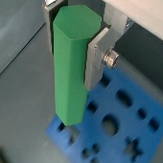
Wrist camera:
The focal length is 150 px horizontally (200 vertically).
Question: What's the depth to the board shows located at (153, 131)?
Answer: roughly 37.5 cm

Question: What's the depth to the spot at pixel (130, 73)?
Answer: roughly 48.1 cm

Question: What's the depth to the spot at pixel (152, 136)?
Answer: roughly 37.1 cm

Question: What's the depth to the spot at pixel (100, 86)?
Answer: roughly 41.6 cm

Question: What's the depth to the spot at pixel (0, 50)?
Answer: roughly 48.4 cm

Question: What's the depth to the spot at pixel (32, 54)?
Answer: roughly 51.7 cm

